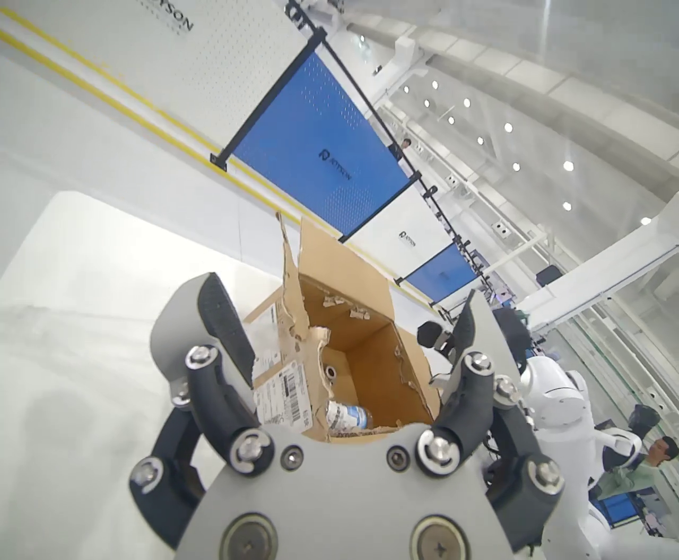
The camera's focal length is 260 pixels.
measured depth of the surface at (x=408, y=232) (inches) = 128
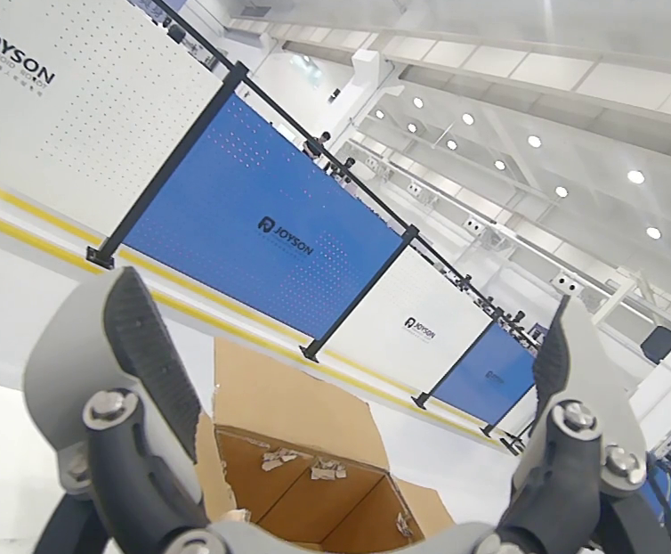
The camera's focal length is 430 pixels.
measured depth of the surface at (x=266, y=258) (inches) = 101
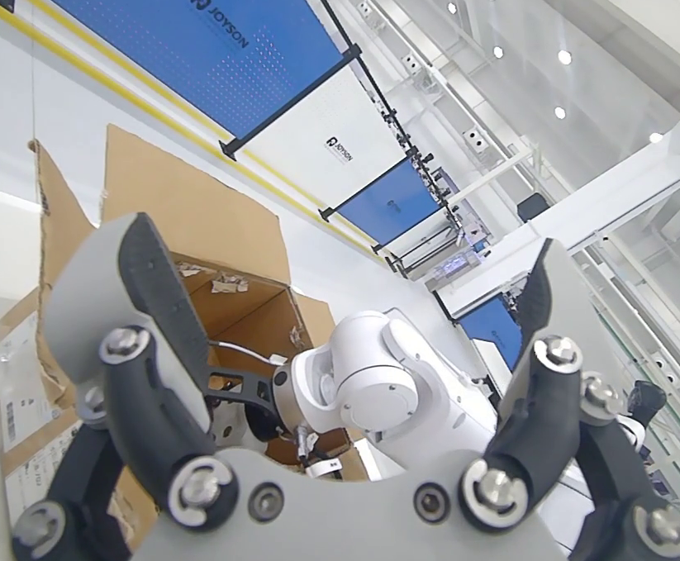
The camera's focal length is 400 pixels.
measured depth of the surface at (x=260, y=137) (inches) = 111
